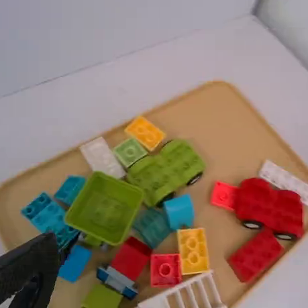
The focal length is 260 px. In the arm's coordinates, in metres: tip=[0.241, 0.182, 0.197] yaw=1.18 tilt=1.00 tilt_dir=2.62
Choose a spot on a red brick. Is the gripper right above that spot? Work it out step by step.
Red brick: pixel (165, 270)
Spot straight below the gripper: (147, 283)
Offset right in the image ≈ 0.018 m
Offset up in the image ≈ 0.013 m
Image right, in the arm's axes = (cos(yaw), sin(yaw)) = (cos(1.18), sin(1.18)) = (0.381, 0.925)
Image up, in the arm's axes = (-sin(yaw), cos(yaw)) = (-0.925, 0.381)
Move = offset right × image right + offset up × image up = 0.018 × (0.381, 0.925) + 0.013 × (-0.925, 0.381) = (-0.005, 0.022) m
New position = tip + move = (0.241, 0.182) + (-0.005, 0.022) = (0.236, 0.204) m
Distance to move = √((-0.005)² + 0.022²) = 0.023 m
Lined up (within 0.02 m)? 0.023 ≥ 0.02, so no
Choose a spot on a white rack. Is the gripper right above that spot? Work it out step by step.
White rack: pixel (183, 296)
Spot straight below the gripper: (147, 283)
Offset right in the image ≈ 0.039 m
Offset up in the image ≈ -0.012 m
Image right, in the arm's axes = (cos(yaw), sin(yaw)) = (cos(1.18), sin(1.18)) = (0.381, 0.925)
Image up, in the arm's axes = (-sin(yaw), cos(yaw)) = (-0.925, 0.381)
Move = offset right × image right + offset up × image up = 0.039 × (0.381, 0.925) + (-0.012) × (-0.925, 0.381) = (0.026, 0.032) m
New position = tip + move = (0.241, 0.182) + (0.026, 0.032) = (0.267, 0.214) m
Distance to move = √(0.026² + 0.032²) = 0.041 m
Lined up (within 0.02 m)? 0.041 ≥ 0.02, so no
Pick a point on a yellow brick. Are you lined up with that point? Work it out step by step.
Yellow brick: pixel (193, 251)
Spot straight below the gripper: (147, 283)
Offset right in the image ≈ 0.049 m
Offset up in the image ≈ 0.033 m
Image right, in the arm's axes = (cos(yaw), sin(yaw)) = (cos(1.18), sin(1.18)) = (0.381, 0.925)
Image up, in the arm's axes = (-sin(yaw), cos(yaw)) = (-0.925, 0.381)
Move = offset right × image right + offset up × image up = 0.049 × (0.381, 0.925) + 0.033 × (-0.925, 0.381) = (-0.012, 0.058) m
New position = tip + move = (0.241, 0.182) + (-0.012, 0.058) = (0.229, 0.240) m
Distance to move = √((-0.012)² + 0.058²) = 0.059 m
Lined up (within 0.02 m)? 0.059 ≥ 0.02, so no
